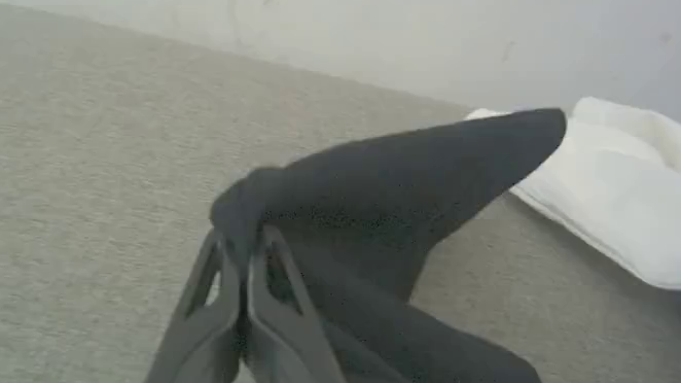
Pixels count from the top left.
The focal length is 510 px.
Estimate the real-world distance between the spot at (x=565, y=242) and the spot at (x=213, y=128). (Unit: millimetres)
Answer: 183
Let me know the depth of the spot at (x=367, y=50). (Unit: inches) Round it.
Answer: 20
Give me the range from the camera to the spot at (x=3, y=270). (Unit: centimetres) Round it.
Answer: 17
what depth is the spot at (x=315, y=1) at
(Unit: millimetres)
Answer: 480
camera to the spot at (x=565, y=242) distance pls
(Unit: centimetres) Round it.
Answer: 26
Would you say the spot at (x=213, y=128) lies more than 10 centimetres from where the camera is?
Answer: Yes
